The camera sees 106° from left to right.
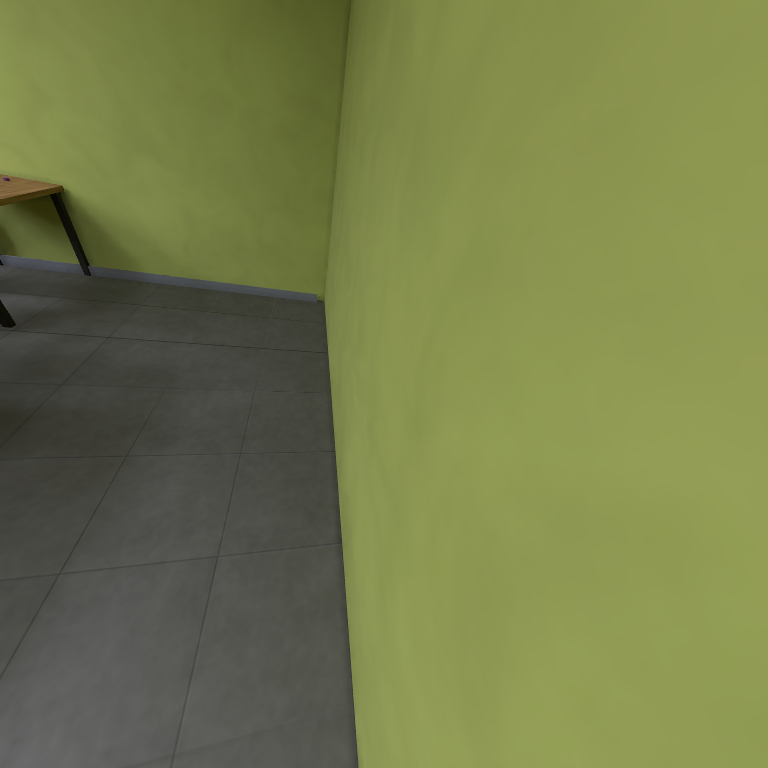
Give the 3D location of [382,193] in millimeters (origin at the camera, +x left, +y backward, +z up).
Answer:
(5, -1023, 678)

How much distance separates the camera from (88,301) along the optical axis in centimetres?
268.9

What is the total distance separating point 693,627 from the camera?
0.186m

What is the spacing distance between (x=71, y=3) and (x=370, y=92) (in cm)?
260.8

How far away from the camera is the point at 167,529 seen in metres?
1.427

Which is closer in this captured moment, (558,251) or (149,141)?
(558,251)

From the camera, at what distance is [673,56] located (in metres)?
0.209

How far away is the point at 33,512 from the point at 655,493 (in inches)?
88.69

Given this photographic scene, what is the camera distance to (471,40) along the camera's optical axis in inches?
18.96

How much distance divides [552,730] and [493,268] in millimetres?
513

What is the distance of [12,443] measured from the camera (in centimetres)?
158.1

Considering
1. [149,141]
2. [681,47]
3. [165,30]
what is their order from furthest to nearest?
[149,141]
[165,30]
[681,47]

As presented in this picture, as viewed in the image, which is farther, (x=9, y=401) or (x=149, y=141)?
(x=149, y=141)

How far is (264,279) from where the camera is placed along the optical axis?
345.3 centimetres

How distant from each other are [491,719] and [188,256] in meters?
4.035

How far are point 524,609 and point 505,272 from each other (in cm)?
40.1

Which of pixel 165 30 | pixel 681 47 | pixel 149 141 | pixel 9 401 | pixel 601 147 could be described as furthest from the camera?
pixel 149 141

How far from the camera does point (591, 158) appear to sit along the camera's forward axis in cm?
26.7

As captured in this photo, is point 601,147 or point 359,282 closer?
point 601,147

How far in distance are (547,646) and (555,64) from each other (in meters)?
0.612

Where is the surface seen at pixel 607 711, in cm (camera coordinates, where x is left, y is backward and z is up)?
(-18.1, -23.3, -26.6)

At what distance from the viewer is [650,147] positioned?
22.1 cm

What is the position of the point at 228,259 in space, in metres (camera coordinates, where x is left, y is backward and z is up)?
(1.754, -3.242, 1.405)
